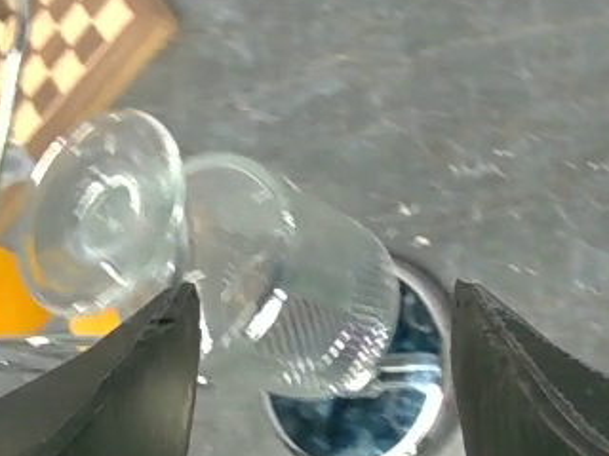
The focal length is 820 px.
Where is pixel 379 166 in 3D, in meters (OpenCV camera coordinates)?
(0.052, -0.043, 0.563)

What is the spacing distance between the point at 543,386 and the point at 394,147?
0.473 metres

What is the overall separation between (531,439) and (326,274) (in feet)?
0.558

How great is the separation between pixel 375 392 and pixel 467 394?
391mm

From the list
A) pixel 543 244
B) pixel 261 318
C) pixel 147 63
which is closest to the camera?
pixel 261 318

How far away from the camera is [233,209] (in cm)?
23.8

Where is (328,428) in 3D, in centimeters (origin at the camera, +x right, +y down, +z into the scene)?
(1.6, 12.8, 52.9)

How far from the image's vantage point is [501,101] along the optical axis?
0.524m

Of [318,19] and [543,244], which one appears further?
[318,19]

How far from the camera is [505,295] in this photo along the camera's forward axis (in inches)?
19.76

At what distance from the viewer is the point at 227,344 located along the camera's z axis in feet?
0.784

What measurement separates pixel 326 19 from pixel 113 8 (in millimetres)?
199

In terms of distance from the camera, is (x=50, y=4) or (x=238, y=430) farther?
(x=50, y=4)

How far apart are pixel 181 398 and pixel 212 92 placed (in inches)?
21.35

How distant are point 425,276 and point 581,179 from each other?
0.376 feet

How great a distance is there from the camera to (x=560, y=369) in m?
0.100

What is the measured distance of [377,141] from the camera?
0.568 metres

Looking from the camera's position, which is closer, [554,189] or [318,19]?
[554,189]

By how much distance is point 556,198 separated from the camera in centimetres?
49.5

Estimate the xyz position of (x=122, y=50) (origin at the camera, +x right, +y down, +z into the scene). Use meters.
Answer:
(-0.150, -0.148, 0.682)

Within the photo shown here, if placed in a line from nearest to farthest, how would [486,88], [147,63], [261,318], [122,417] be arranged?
1. [122,417]
2. [261,318]
3. [486,88]
4. [147,63]

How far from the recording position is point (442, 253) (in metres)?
0.528

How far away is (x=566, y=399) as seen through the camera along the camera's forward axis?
8.9 cm
